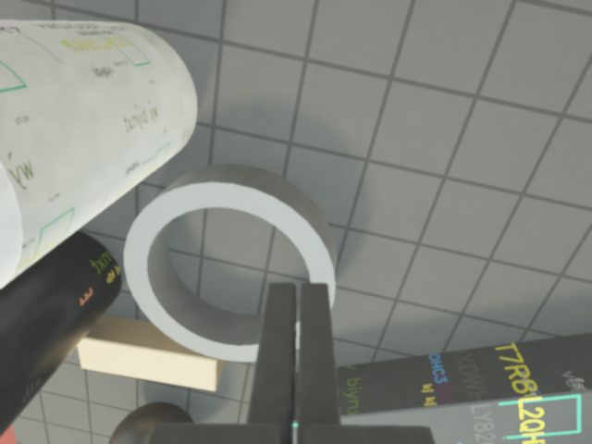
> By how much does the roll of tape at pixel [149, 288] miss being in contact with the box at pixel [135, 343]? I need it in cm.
0.6 centimeters.
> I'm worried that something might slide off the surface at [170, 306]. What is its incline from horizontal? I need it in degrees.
90 degrees.
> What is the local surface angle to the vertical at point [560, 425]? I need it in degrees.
90 degrees.
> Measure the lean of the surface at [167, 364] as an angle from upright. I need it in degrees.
90 degrees.
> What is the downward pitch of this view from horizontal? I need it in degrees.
63 degrees.
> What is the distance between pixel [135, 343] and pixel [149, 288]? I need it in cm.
4.7 centimeters.
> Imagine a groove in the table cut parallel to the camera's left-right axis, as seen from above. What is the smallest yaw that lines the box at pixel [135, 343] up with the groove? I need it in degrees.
7 degrees.
